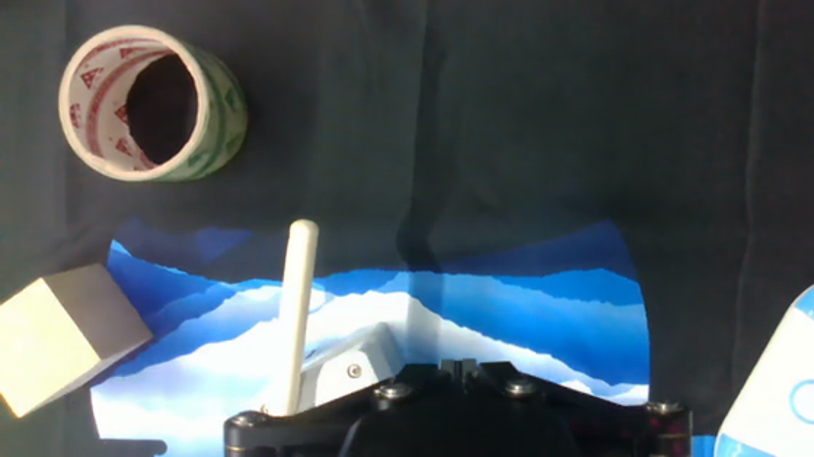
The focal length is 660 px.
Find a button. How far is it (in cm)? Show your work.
Pixel: (813, 403)
Edges: (812, 380), (812, 424)
Apparent span = 424 - 380 = 44 px
True span: about 2.5 cm
Distance from the camera = focal length * true span / apparent span = 660 * 2.5 / 44 = 37.5 cm
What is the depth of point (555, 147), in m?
0.422
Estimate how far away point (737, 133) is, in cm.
41.8
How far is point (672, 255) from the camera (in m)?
0.421
